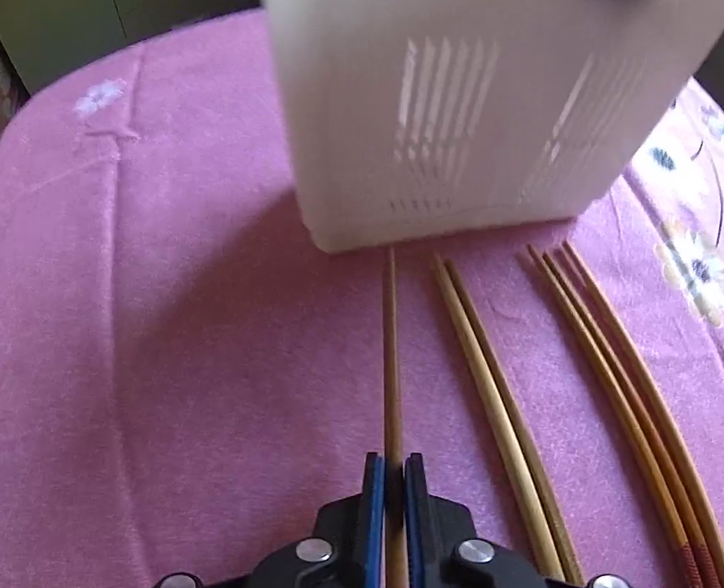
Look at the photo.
Prompt: Taking point x=288, y=505 as the closer one, how much farther is point x=93, y=233?
1: 0.091 m
2: 0.155 m
3: 0.267 m
4: 0.053 m
Response: 4

Prompt: Please report the distance between the lens and point x=349, y=538.
1: 0.078 m
2: 0.027 m
3: 0.039 m
4: 0.055 m
Response: 1

Prompt: Give me the direct distance from point x=349, y=538 to point x=687, y=166.
1: 0.591 m
2: 0.290 m
Response: 2

Prompt: How far is point x=93, y=233 located from point x=130, y=319?
1: 0.012 m
2: 0.059 m
3: 0.027 m
Response: 2

